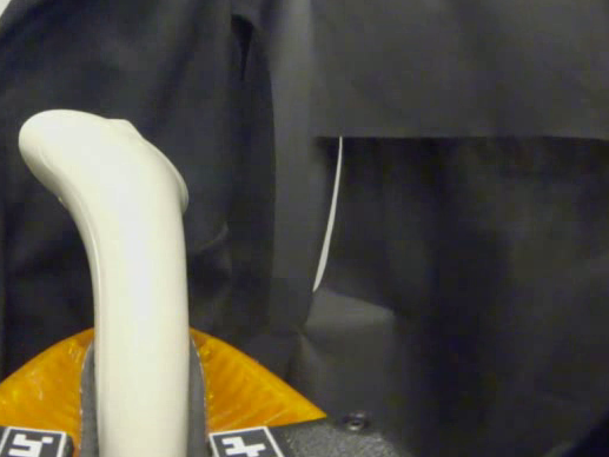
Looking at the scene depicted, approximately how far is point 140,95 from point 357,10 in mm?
620

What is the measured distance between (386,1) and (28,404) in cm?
77.2

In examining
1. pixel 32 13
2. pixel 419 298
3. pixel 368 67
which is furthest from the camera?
pixel 419 298

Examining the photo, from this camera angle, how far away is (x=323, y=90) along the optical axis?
29.74 inches

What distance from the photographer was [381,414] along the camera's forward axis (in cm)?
79.4

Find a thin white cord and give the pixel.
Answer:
[330,220]

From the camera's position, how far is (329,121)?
0.755m

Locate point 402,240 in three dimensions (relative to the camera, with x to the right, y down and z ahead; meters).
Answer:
(0.213, 0.035, 0.789)

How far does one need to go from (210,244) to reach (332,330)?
0.693 metres

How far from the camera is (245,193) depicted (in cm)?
34.0

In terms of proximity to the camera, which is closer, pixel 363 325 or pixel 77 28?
pixel 77 28

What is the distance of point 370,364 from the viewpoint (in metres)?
0.833

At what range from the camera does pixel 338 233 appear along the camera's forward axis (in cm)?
93.9

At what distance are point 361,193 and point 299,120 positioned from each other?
0.769 ft

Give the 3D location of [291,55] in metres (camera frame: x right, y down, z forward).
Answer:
(-0.002, -0.442, 0.793)

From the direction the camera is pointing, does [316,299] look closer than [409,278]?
No

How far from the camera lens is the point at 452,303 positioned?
682 millimetres

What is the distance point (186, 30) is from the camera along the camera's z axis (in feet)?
0.764
